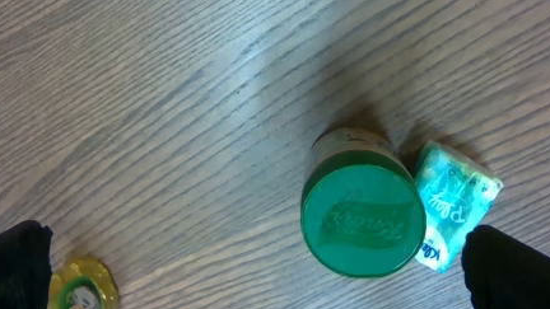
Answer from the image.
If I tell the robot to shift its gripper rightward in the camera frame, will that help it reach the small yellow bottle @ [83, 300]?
No.
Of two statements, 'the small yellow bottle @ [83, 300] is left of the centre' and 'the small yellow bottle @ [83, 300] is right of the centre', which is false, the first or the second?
The second.
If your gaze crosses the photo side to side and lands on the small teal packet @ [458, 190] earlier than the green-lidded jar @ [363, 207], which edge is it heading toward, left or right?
Left.
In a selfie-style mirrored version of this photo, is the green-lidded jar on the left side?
Yes.
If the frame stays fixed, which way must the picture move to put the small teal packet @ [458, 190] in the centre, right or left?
Left.
